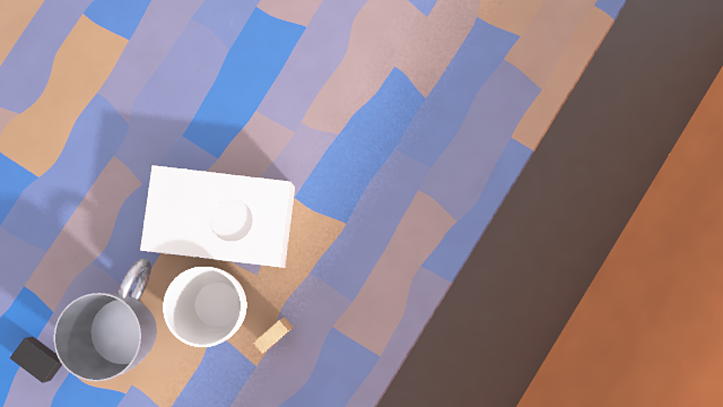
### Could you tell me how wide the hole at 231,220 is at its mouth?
41 mm

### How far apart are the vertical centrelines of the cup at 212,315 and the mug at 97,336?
97 mm

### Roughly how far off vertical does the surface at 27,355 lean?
90 degrees

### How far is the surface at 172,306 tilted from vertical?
4 degrees

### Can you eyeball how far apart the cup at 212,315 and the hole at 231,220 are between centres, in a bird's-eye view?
84 mm

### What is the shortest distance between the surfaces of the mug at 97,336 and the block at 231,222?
7 mm

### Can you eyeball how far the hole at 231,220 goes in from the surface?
6 mm

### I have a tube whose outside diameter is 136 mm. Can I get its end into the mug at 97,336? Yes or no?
no

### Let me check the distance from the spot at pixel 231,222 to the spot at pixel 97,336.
183 mm

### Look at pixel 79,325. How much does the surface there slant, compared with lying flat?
84 degrees

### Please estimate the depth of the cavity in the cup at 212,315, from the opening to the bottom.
75 mm

